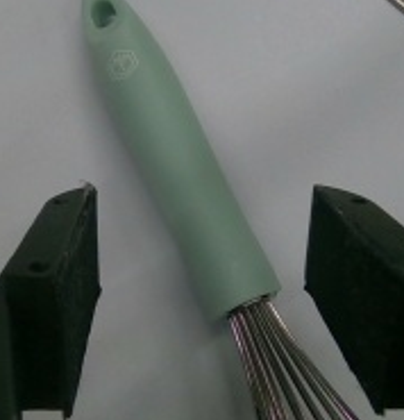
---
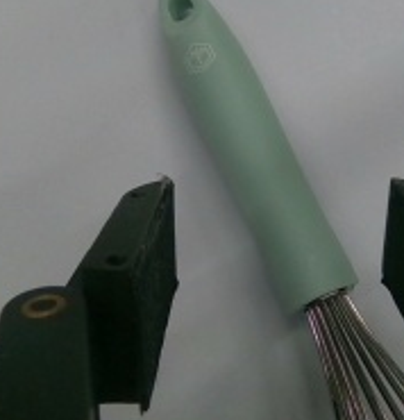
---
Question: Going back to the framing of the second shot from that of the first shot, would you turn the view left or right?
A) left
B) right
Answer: A

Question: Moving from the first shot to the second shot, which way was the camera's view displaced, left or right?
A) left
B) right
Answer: A

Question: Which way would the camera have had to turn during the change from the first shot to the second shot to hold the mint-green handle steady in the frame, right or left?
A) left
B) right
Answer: B

